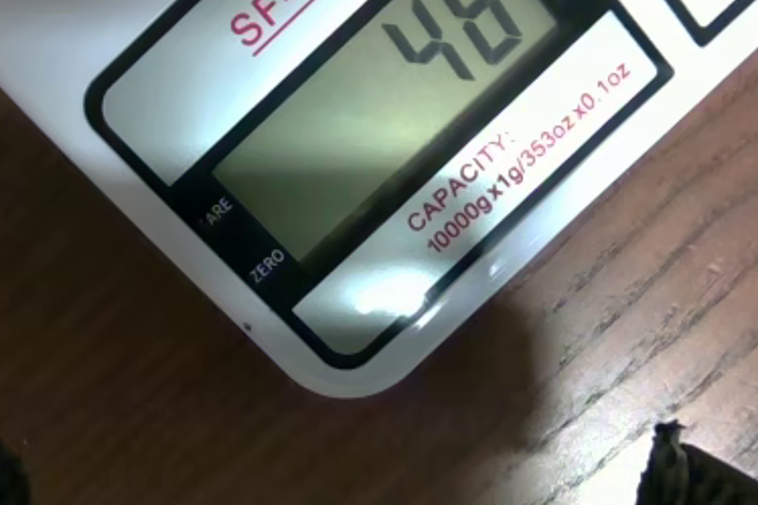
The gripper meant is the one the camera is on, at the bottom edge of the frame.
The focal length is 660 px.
Operator: Sideways, where's the scale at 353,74 compared to the fingertips?
Robot: 0.3 centimetres to the right
Operator: Sideways, where's the display at 325,159 compared to the fingertips?
Robot: 0.1 centimetres to the left
Operator: Can you tell how far the display at 325,159 is from the camera?
Robot: Approx. 9.5 centimetres
Operator: Seen from my wrist camera, is the scale above or below my line, and how far?
Robot: 5.3 centimetres up
Operator: Please tell me the depth of the scale as seen from the camera.
Robot: Approx. 9.4 centimetres
